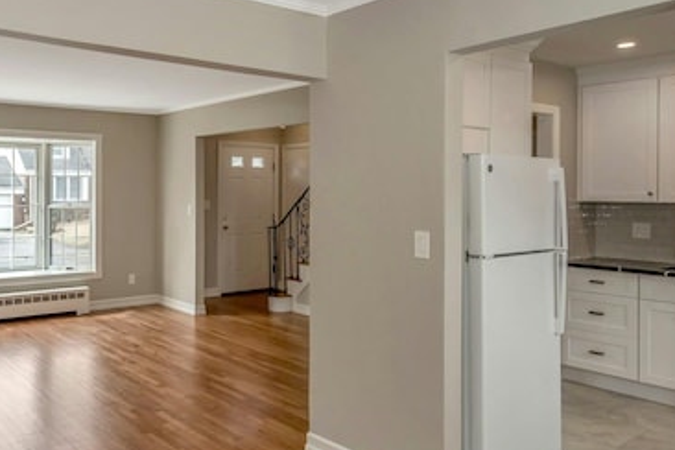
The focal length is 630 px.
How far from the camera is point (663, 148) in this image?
193 inches

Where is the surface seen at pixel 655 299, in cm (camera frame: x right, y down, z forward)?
(209, 47, 466)

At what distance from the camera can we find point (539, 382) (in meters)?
3.48

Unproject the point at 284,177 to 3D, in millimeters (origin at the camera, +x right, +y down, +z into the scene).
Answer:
(-776, -686, 9041)

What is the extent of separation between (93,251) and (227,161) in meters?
2.12

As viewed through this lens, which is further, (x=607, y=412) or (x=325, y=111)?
(x=607, y=412)

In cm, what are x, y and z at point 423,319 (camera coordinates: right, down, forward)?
(38, 43, 309)

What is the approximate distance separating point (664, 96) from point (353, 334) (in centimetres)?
308

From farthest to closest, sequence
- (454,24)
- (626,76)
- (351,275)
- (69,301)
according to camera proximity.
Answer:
(69,301) > (626,76) > (351,275) > (454,24)

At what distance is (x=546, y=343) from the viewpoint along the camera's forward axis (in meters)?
3.53

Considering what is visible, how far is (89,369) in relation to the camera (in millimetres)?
4996

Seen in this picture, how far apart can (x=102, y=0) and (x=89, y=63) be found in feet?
7.32

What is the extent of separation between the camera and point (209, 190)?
321 inches

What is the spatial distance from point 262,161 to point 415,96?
590 cm

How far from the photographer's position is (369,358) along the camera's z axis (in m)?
3.35

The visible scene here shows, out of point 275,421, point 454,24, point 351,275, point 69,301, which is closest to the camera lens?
point 454,24

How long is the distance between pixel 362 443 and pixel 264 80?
10.8ft

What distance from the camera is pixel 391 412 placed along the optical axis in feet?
10.7

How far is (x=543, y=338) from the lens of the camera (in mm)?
3505

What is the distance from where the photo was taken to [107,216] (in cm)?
742

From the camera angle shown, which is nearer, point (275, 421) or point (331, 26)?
point (331, 26)

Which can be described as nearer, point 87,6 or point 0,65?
point 87,6

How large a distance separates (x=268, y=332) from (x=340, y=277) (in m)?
3.27
